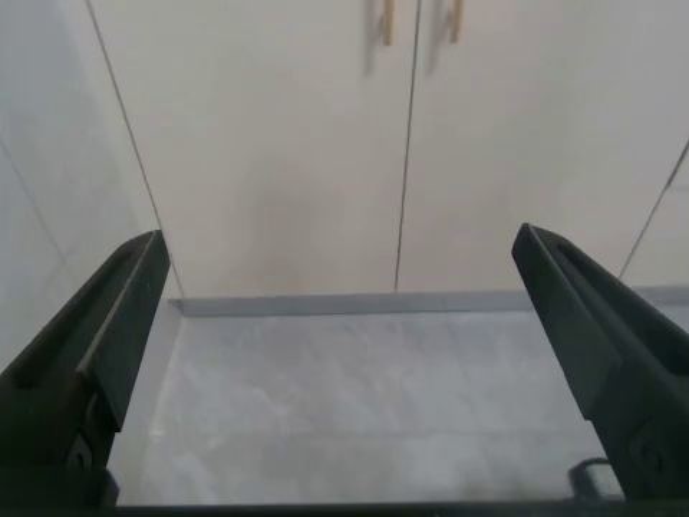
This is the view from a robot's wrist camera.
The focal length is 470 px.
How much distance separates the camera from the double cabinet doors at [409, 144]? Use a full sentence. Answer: Along the camera's viewing axis, the double cabinet doors at [409, 144] is 615 millimetres out.
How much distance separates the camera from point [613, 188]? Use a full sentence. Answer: Along the camera's viewing axis, point [613, 188] is 684 millimetres out.
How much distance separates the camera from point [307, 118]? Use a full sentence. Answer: Along the camera's viewing axis, point [307, 118] is 583 millimetres out.
